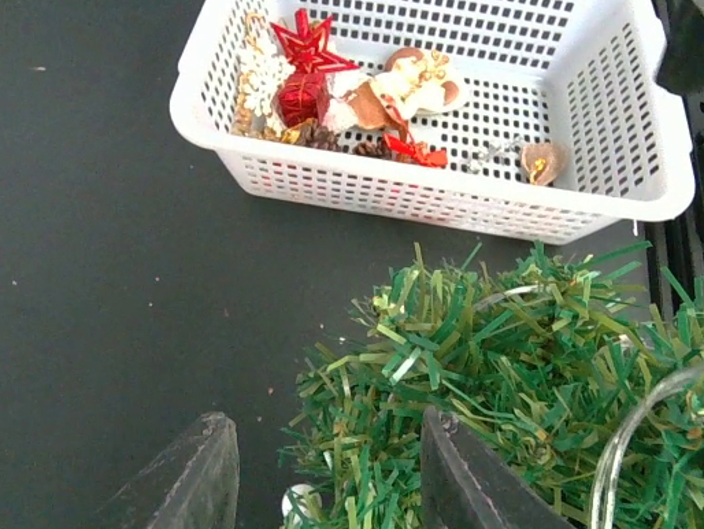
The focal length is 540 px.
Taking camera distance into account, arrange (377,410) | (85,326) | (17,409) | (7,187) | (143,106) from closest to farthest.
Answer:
1. (377,410)
2. (17,409)
3. (85,326)
4. (7,187)
5. (143,106)

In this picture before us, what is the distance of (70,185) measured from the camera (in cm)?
42.8

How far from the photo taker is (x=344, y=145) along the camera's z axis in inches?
18.56

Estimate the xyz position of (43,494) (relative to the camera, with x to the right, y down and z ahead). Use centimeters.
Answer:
(-18.9, 14.1, 32.1)

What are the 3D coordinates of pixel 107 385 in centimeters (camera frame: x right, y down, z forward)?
(-16.5, 8.2, 35.6)

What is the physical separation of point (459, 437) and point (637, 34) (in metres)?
0.46

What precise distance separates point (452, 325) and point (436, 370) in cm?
1.2

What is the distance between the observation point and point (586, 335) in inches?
5.44

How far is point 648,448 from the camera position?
0.367ft

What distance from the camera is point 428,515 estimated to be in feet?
0.30

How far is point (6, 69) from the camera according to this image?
483mm

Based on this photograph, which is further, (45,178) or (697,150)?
(697,150)

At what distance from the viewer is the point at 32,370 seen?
0.35 metres

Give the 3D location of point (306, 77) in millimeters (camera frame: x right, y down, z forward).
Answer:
(-38, -156, 444)

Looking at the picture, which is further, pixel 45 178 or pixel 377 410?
pixel 45 178

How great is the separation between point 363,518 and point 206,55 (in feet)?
1.12

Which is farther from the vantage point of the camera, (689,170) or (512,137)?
(512,137)

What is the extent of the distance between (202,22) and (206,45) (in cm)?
2.1

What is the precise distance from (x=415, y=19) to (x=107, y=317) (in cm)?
37.9

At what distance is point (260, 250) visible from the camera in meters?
0.42

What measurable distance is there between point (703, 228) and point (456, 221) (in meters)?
0.22

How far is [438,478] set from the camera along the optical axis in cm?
8.2

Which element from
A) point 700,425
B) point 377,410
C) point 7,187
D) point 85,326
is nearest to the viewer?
point 700,425
